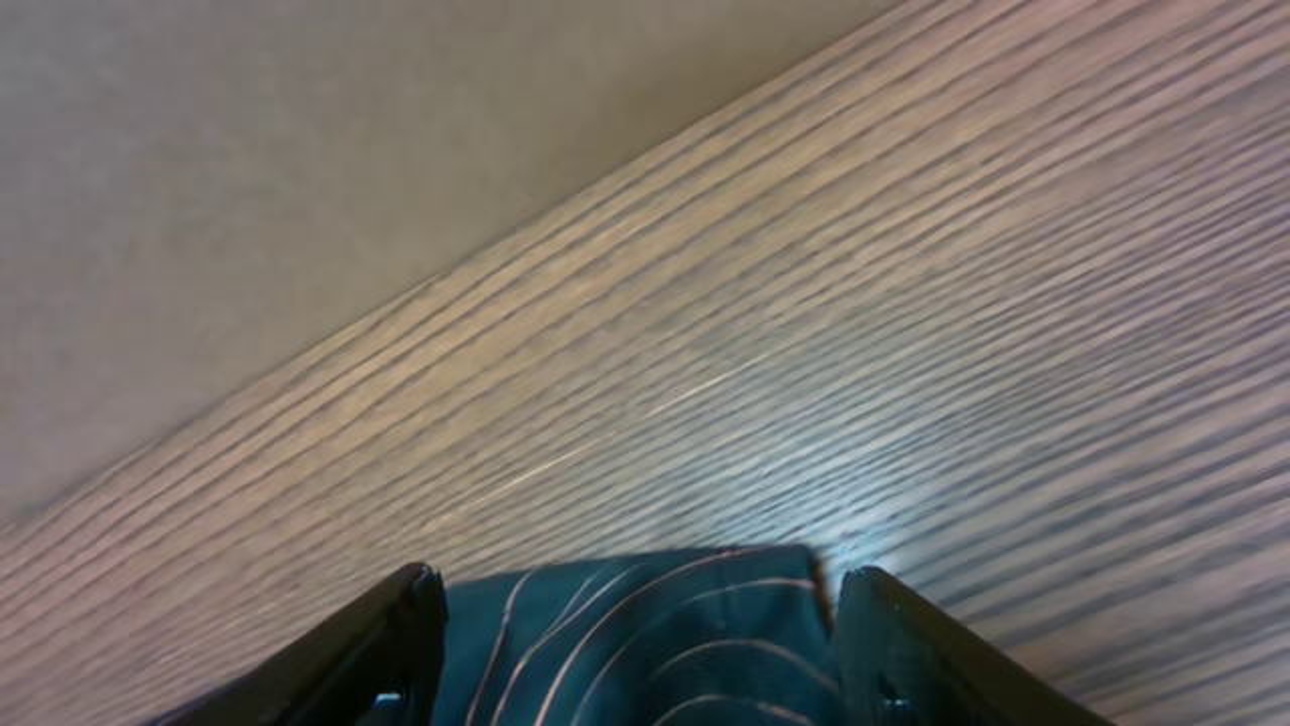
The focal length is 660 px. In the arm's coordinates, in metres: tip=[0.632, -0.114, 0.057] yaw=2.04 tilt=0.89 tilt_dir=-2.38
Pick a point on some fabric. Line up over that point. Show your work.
Fabric: pixel (674, 638)
Going straight down, the gripper lands at: (715, 614)
Offset right in the image ~ -0.010 m
Offset up in the image ~ -0.005 m
Image right, in the arm's axes = (cos(yaw), sin(yaw)) = (cos(2.04), sin(2.04)) = (-0.452, 0.892)
Image up, in the arm's axes = (-sin(yaw), cos(yaw)) = (-0.892, -0.452)
Move = offset right * image right + offset up * image up = -0.010 * (-0.452, 0.892) + (-0.005) * (-0.892, -0.452) = (0.009, -0.007) m
Goal = tip + move = (0.632, -0.114) + (0.009, -0.007) = (0.641, -0.121) m
Length of the move = sqrt(0.009**2 + (-0.007)**2) = 0.011 m
Lined up to begin with (within 0.02 m)? 0.011 < 0.02, so yes
